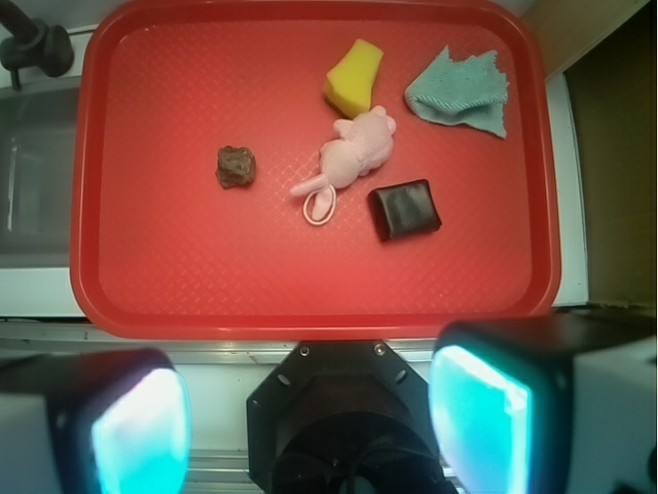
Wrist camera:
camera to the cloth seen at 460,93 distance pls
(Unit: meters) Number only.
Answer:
0.303
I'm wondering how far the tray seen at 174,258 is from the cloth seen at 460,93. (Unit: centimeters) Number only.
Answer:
30.0
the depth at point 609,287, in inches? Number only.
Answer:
11.1
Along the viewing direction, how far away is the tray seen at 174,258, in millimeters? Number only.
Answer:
299
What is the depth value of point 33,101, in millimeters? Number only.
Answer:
308
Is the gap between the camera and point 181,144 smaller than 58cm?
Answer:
Yes.
